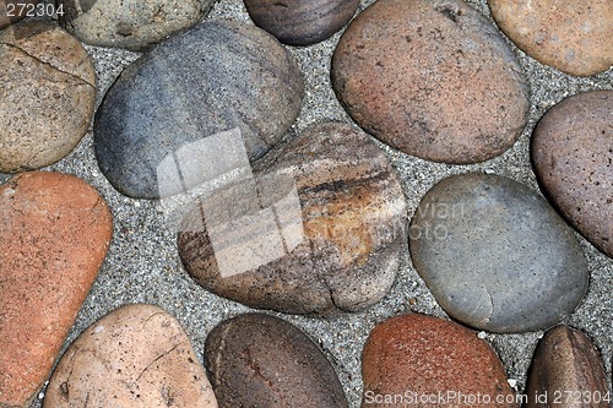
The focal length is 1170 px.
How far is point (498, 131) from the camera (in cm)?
62.6
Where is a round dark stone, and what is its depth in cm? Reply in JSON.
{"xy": [195, 102], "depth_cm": 61.4}
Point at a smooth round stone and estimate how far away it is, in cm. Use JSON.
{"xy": [310, 226], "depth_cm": 60.2}
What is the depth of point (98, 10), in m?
0.618
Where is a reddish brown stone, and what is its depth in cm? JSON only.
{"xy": [430, 365], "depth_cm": 61.3}
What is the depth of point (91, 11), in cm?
61.9
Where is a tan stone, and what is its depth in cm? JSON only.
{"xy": [131, 365], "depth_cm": 60.2}
